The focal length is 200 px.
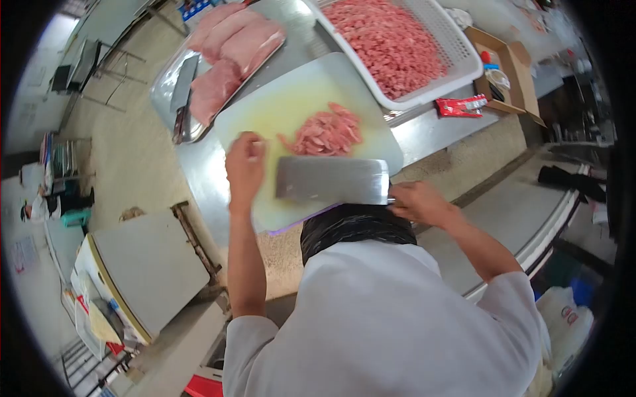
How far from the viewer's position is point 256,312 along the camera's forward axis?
37.3 centimetres

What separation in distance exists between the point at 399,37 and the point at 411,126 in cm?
23.6

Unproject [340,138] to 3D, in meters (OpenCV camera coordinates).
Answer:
(0.066, -0.119, 0.439)

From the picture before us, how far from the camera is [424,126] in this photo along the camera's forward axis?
1.506ft

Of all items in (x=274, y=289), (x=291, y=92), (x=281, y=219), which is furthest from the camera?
(x=274, y=289)

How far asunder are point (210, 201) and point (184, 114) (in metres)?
0.283

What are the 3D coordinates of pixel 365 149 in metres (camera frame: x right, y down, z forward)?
(0.127, -0.099, 0.451)

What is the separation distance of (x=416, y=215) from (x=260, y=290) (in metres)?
0.344

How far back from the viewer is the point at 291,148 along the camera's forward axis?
0.464 metres

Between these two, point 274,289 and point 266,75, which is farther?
point 274,289

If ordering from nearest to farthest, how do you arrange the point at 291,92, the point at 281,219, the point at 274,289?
the point at 291,92 < the point at 281,219 < the point at 274,289

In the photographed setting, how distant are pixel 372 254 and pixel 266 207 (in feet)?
0.991

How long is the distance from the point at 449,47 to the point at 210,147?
0.752 metres

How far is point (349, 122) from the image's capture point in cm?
43.3

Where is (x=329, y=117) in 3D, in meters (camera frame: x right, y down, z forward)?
(0.043, -0.169, 0.438)

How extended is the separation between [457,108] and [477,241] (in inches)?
14.53

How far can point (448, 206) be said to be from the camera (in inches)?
12.35

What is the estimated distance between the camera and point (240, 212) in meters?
0.346

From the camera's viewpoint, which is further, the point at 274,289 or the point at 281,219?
the point at 274,289

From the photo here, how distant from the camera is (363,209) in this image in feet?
1.957

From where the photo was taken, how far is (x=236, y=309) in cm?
35.4

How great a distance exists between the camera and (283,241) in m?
1.509
